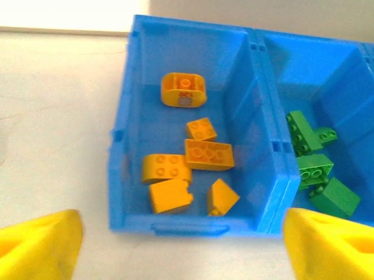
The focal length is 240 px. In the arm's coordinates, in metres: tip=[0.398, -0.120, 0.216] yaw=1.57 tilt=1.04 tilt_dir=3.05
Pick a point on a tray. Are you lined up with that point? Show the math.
Tray: at (190, 229)
Where the gripper would land if it went straight down: (153, 266)
Error right in the image: about 0.031 m
Error up in the image: about 0.028 m
Image right, in the arm's axes = (cos(yaw), sin(yaw)) = (cos(1.57), sin(1.57)) = (0.001, 1.000)
Image up, in the arm's axes = (-sin(yaw), cos(yaw)) = (-1.000, 0.001)
Move = error right * image right + error up * image up = 0.031 * (0.001, 1.000) + 0.028 * (-1.000, 0.001) = (-0.028, 0.031) m
New position = tip + move = (0.398, -0.120) + (-0.028, 0.031) = (0.370, -0.089) m
Distance to move = sqrt((-0.028)^2 + 0.031^2) = 0.042 m
Lined up (within 0.02 m)? 0.042 >= 0.02, so no
